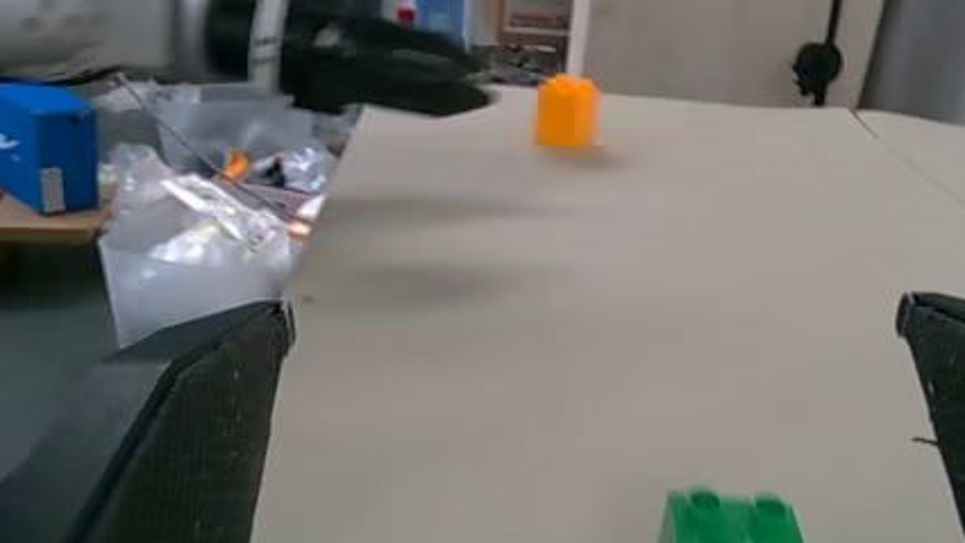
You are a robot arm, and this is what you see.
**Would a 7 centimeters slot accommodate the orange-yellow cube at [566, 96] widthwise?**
Yes

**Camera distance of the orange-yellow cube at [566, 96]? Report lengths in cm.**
59.0 centimeters

